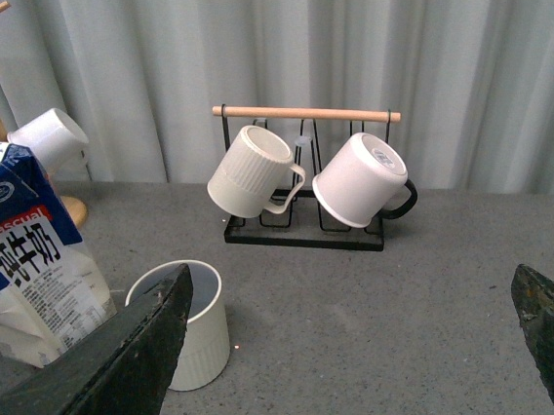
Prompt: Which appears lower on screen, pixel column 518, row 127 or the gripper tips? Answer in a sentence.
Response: The gripper tips are lower in the image.

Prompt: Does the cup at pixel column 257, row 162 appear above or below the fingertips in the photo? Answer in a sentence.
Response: The cup at pixel column 257, row 162 appears above the fingertips in the photo.

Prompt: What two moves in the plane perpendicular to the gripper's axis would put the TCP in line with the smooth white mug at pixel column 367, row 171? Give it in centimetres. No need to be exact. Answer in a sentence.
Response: To center the smooth white mug at pixel column 367, row 171 on the tool axis, the gripper moves 5 cm to the right and 14 cm down.

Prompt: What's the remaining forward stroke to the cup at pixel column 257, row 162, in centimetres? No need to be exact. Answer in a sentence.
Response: Only counting the approach direction, the cup at pixel column 257, row 162 is forward of the fingertip plane by 34 cm.

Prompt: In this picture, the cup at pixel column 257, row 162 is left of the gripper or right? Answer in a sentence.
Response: Aligning the TCP with the cup at pixel column 257, row 162 requires a shift to the left.

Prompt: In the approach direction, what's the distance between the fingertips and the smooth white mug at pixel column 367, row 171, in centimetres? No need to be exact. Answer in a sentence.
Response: The forward offset of the smooth white mug at pixel column 367, row 171 from the gripper's fingertips along the approach axis is 32 cm.

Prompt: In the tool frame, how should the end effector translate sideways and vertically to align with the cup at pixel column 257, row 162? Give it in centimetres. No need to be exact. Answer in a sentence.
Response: The in-plane displacement from the gripper axis to the cup at pixel column 257, row 162 amounts to 8 cm to the left and 14 cm down.

